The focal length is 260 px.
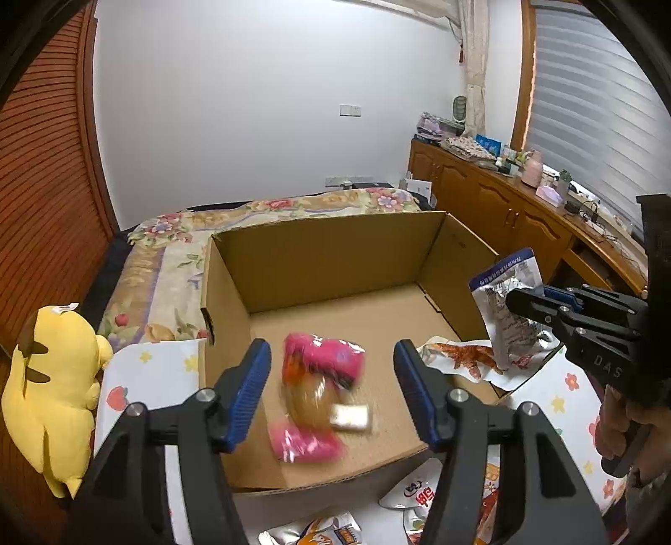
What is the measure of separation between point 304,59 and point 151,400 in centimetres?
196.6

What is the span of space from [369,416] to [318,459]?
0.068 metres

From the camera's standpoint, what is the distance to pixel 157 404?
21.0 centimetres

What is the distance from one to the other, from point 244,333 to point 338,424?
0.139 m

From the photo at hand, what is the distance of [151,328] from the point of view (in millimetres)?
533

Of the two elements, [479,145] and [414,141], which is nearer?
[479,145]

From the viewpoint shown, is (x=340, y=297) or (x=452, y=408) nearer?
(x=452, y=408)

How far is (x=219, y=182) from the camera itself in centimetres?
170.6

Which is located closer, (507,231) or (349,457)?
(349,457)

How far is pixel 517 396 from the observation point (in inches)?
9.36

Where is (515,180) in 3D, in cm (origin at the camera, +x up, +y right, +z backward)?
(62.2, 116.0, -125.2)

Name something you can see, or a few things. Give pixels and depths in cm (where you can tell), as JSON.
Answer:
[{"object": "yellow plush toy", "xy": [55, 394]}, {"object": "silver packet", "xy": [503, 285], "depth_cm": 16.7}, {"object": "open cardboard box", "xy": [336, 260], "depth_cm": 31.6}, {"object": "brown snack", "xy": [319, 394], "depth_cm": 21.5}]

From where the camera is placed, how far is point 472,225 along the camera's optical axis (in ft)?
5.034

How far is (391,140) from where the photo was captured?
190.7cm

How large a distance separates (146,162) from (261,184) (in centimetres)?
94.2

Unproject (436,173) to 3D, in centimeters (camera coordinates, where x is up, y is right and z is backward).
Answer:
(80.5, 80.0, -176.1)

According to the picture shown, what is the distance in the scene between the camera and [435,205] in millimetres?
1860

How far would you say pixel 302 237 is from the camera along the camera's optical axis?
0.922 ft
